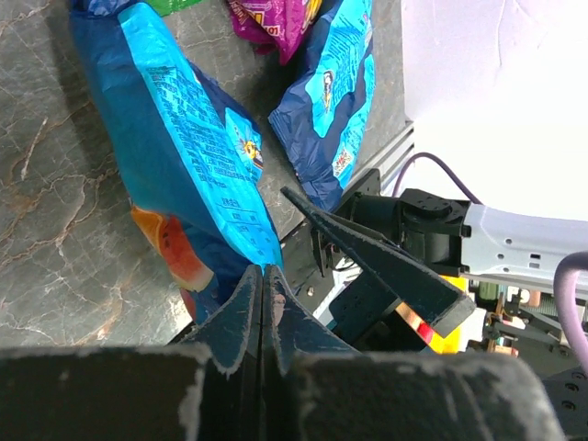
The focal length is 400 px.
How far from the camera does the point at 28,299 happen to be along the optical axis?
0.196 meters

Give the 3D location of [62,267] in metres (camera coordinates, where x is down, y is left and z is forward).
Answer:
(0.026, 0.128, 0.210)

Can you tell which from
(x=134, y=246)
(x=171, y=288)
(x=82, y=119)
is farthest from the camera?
(x=171, y=288)

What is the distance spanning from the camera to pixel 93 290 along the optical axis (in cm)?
22.7

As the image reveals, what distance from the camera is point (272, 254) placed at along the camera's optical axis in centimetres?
16.7

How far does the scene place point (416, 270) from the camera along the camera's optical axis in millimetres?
196

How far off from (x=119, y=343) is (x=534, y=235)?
1.233 ft

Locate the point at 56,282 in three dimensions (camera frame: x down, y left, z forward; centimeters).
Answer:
(3.4, 13.0, 20.8)

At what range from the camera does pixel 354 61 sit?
35.3 centimetres

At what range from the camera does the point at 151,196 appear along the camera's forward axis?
0.171 meters

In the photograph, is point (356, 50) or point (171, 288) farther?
point (356, 50)

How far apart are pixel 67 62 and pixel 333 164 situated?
265mm

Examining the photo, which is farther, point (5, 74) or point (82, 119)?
point (82, 119)

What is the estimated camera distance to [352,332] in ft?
0.764

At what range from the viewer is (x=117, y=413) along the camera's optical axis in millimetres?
30

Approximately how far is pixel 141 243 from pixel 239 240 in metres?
0.126

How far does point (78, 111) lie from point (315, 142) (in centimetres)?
20.7
